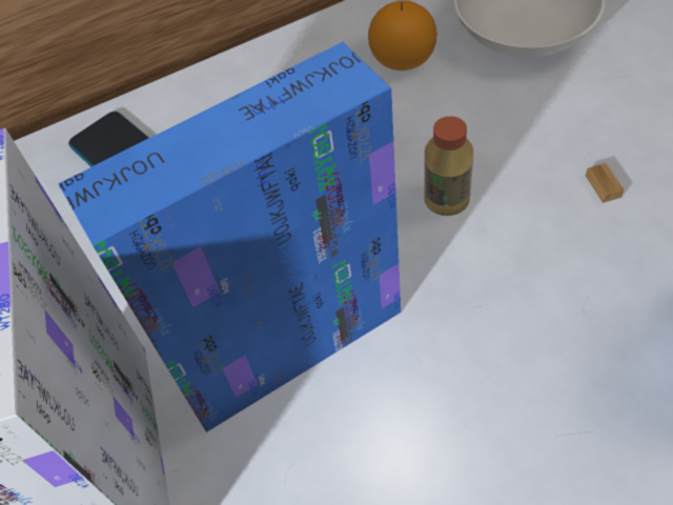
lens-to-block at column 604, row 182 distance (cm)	74.3
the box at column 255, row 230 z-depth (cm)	49.2
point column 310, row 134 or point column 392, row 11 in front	point column 310, row 134
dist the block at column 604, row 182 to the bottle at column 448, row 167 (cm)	16.6
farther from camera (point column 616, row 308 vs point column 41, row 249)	point column 616, row 308
